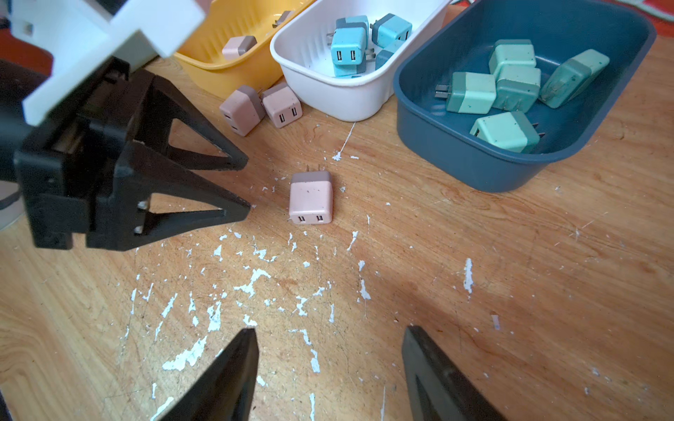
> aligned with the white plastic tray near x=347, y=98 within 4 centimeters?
No.
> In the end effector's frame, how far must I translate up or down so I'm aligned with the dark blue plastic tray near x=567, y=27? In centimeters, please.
Up 13.8 centimeters.
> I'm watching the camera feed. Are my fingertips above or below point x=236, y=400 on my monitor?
Above.
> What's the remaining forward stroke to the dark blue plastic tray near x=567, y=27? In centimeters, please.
27.1 centimeters.
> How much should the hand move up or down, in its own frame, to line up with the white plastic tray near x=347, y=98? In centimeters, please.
Up 6.9 centimeters.
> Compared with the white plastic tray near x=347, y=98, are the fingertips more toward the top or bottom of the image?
Bottom.
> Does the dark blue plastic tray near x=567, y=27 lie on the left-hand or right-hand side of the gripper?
Right.
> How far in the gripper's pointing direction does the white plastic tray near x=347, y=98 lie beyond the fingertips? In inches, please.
8.8 inches.
